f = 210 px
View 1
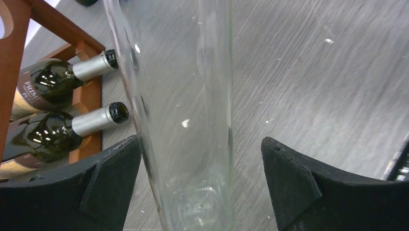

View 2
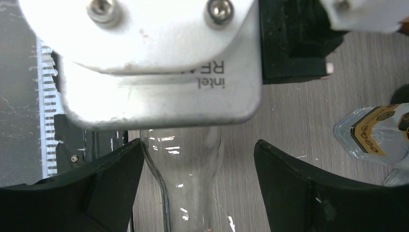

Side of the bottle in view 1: left.
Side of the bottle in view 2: right.
